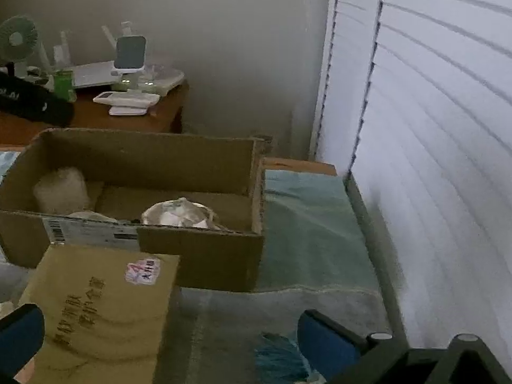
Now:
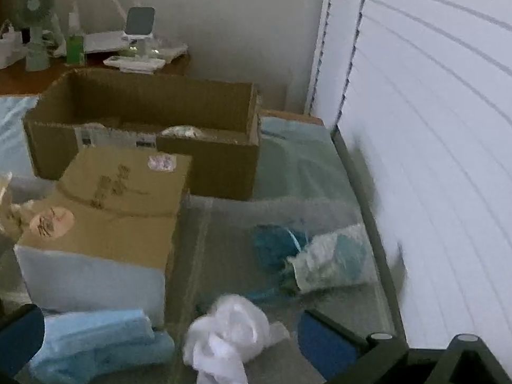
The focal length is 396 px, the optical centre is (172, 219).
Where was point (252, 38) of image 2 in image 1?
[253, 62]
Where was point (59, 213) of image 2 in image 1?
hidden
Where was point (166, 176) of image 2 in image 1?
[147, 290]
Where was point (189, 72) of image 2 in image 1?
[188, 102]
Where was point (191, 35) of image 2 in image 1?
[188, 62]
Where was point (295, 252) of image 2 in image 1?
[304, 374]
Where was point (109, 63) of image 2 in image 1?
[100, 101]
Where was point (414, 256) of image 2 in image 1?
hidden
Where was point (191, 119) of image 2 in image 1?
[185, 182]
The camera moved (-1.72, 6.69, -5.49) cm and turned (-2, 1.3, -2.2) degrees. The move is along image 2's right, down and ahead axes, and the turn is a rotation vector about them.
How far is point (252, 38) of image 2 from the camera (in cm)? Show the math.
In image 1: (253, 62)
Lens distortion: too large to triangulate
Depth by eye ≈ 95.1 cm
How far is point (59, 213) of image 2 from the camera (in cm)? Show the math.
In image 1: hidden, so can't triangulate
Depth by eye ≈ 25.1 cm
